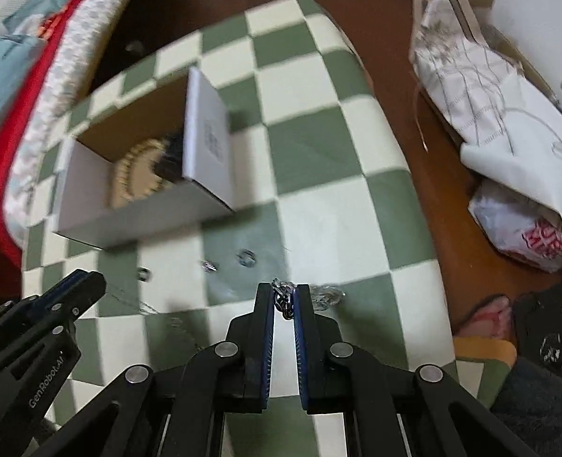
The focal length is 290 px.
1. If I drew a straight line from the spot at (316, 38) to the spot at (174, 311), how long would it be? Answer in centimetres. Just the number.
33.5
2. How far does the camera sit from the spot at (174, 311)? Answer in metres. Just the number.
0.247
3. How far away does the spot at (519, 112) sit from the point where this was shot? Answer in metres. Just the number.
0.419
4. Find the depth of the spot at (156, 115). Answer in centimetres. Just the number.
27.4
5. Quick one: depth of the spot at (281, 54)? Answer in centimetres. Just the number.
29.7
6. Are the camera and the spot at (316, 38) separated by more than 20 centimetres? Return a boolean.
true
